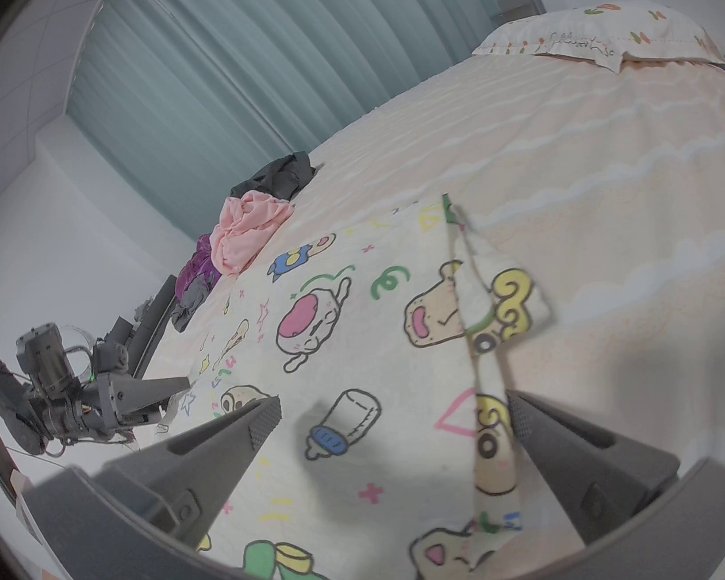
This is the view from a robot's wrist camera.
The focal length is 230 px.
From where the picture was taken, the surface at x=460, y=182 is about 16.9 centimeters away.
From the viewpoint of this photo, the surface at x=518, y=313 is 7.3 centimeters away.
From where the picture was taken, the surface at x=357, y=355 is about 9.6 centimeters away.
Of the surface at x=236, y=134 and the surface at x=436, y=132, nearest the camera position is the surface at x=436, y=132.
